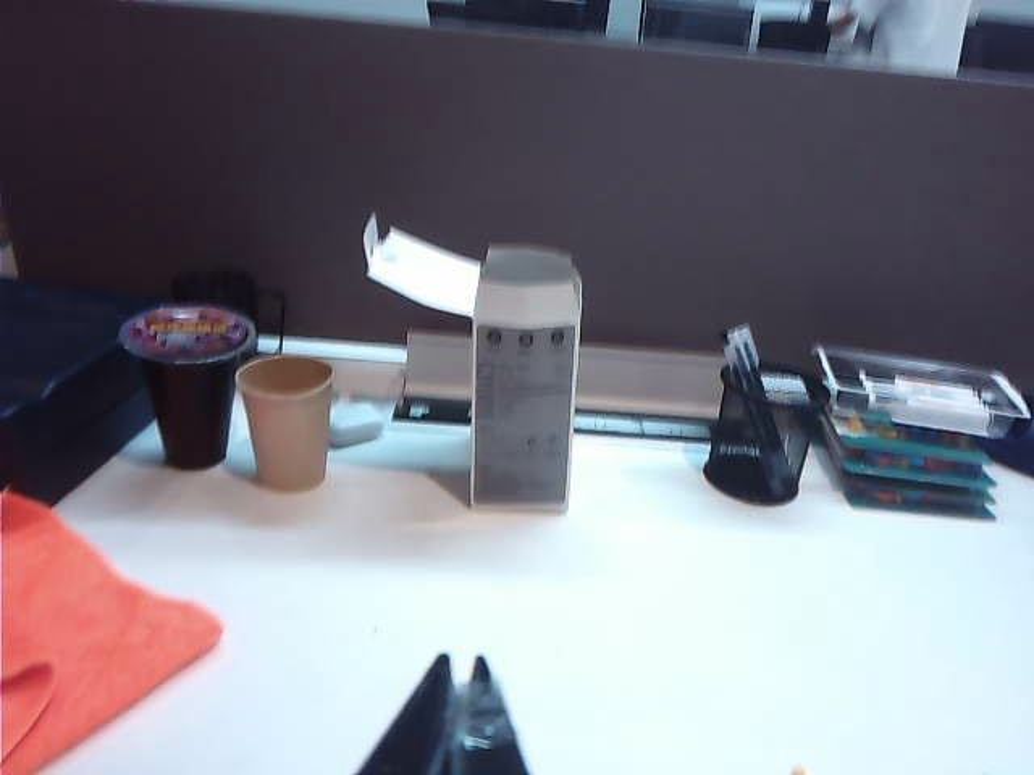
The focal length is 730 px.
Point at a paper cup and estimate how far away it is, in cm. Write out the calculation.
Pixel: (293, 423)
Endpoints: (277, 489), (287, 353)
Span in the image = sqrt((287 - 277)^2 + (489 - 353)^2) = 136 px
True span ≈ 11.0 cm
Distance = focal length * true span / span in the image = 730 * 11.0 / 136 = 59.0 cm
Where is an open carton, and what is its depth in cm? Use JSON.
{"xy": [525, 377], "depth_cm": 53.9}
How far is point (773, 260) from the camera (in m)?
0.769
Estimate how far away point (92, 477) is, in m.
0.591
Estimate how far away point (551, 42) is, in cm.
67.5
